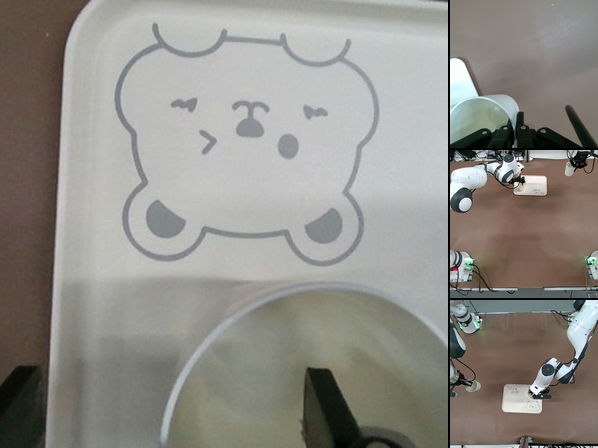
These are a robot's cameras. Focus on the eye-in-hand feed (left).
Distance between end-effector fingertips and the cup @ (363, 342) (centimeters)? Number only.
7.9

